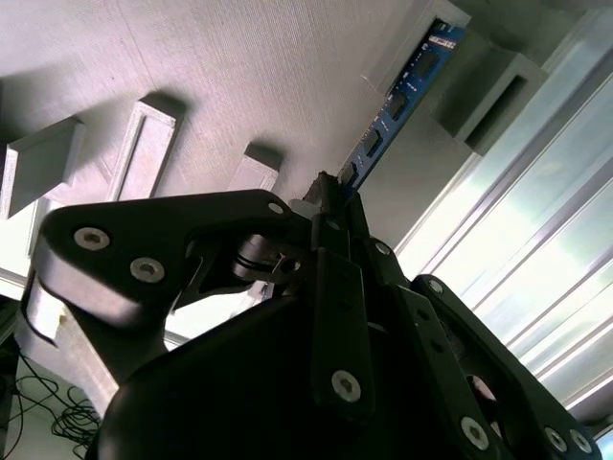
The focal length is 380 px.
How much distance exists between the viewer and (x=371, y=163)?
13.8 centimetres

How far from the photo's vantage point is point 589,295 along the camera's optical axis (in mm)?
218

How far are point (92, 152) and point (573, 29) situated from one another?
210mm

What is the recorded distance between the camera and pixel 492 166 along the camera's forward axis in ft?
0.587

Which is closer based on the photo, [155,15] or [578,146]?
[155,15]

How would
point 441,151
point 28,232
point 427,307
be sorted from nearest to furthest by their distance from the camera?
point 427,307
point 441,151
point 28,232

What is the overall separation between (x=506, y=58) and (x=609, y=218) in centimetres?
11.7

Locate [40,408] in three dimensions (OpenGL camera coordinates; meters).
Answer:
(-1.086, -0.742, -1.539)

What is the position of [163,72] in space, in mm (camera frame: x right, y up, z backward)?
(-59, 64, -155)

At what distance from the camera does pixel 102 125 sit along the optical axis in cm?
16.7

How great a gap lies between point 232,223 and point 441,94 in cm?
11.0

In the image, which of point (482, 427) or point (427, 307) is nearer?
point (482, 427)

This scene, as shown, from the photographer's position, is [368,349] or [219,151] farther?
[219,151]

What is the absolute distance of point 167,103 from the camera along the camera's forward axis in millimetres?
161

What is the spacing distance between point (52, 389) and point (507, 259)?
5.941 ft

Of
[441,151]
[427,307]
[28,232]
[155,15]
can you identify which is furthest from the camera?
[28,232]

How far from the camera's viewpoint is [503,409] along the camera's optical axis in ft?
0.292

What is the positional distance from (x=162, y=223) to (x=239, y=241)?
0.025 meters

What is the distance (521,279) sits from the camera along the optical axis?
0.213m

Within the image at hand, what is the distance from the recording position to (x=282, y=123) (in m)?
0.165

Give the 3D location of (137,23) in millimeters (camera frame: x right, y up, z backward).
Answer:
(-65, 80, -146)

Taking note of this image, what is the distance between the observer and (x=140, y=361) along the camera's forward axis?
0.066 m

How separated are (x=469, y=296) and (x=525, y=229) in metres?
0.050
